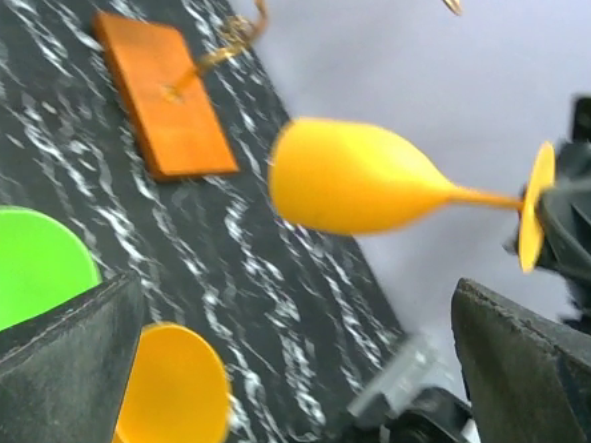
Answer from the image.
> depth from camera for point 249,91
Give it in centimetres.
About 79.5cm.
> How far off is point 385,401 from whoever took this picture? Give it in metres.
That's 0.701m.
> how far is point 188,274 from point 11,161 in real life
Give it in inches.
Around 8.0in, point to point.
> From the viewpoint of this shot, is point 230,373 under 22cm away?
No.
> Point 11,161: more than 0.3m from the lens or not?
Yes.
